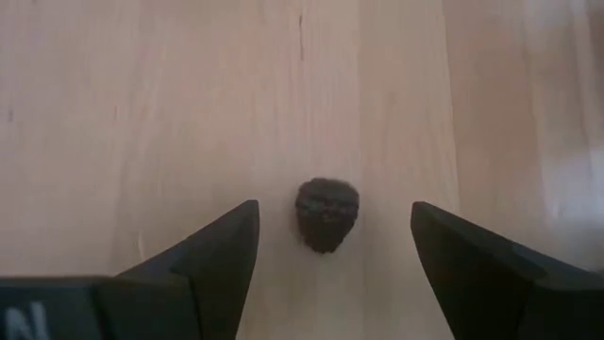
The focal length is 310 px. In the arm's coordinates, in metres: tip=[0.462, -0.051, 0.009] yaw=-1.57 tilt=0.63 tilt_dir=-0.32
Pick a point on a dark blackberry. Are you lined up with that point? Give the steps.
Dark blackberry: at (327, 214)
Where the gripper would land, going straight down: (322, 222)
Offset right in the image ≈ 0.002 m
Offset up in the image ≈ 0.003 m
Image right, in the arm's axes = (cos(yaw), sin(yaw)) = (cos(-1.57), sin(-1.57)) = (0.001, -1.000)
Image up, in the arm's axes = (-sin(yaw), cos(yaw)) = (1.000, 0.001)
Move = offset right × image right + offset up × image up = 0.002 × (0.001, -1.000) + 0.003 × (1.000, 0.001) = (0.003, -0.002) m
New position = tip + move = (0.462, -0.051) + (0.003, -0.002) = (0.465, -0.053) m
Length of the move = √(0.003² + (-0.002)²) = 0.004 m
Lined up (within 0.02 m)? 0.004 < 0.02, so yes
